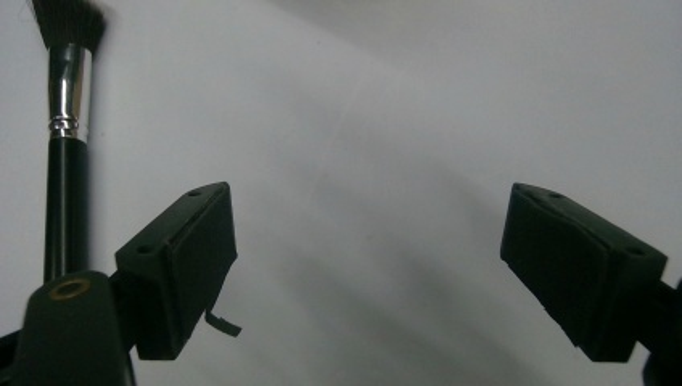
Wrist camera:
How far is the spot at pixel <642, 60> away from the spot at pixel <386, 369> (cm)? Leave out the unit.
17.7
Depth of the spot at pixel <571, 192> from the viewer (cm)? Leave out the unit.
13.6
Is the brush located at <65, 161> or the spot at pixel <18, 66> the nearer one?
brush located at <65, 161>
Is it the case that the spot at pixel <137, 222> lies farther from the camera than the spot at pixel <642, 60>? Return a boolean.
false
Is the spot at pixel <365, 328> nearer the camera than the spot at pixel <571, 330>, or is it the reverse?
spot at pixel <571, 330>
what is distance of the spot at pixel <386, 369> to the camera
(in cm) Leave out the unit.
11.5
